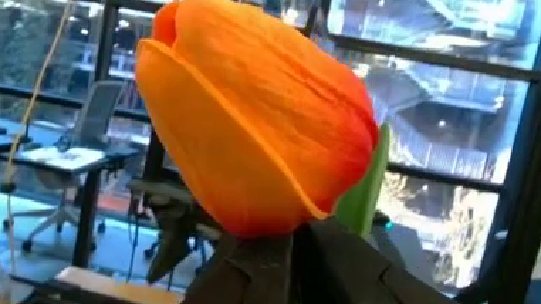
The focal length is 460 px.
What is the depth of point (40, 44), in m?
3.17
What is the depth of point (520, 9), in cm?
328.4
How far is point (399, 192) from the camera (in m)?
3.42
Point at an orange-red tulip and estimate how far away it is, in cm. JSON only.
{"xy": [259, 107], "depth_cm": 9.0}
